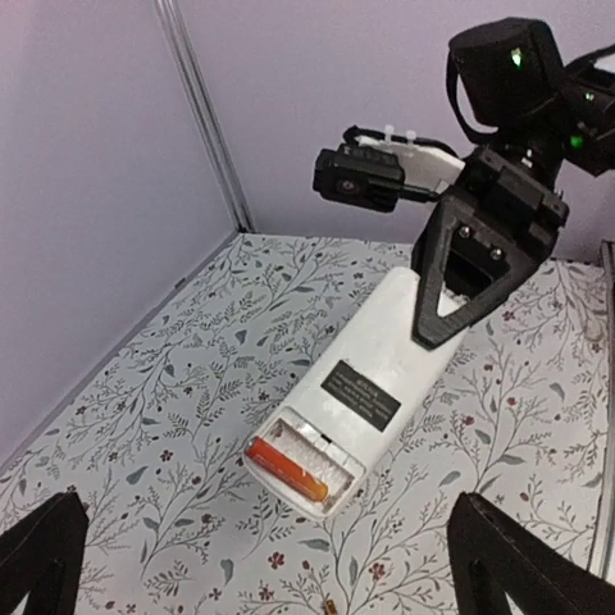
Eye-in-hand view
Q1. Is the robot's tool lined up with the orange battery at x=262, y=451, allowing 1 in of error? Yes or no?
A1. no

Q2. how far forward along the approach axis is the orange battery at x=262, y=451 relative to the finger tips
Use inches. Round it. Just the number.
A2. 3

